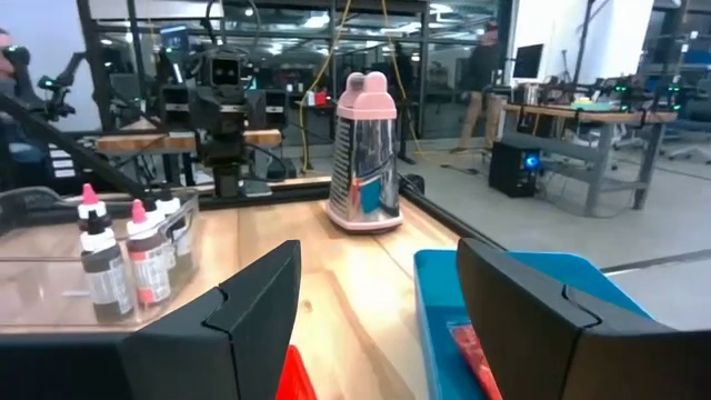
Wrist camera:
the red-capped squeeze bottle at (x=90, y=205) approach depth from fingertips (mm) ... 261
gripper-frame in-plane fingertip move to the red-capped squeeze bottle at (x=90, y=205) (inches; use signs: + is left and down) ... +12, +3
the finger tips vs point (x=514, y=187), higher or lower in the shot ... lower
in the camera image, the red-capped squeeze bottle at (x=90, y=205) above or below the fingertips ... above
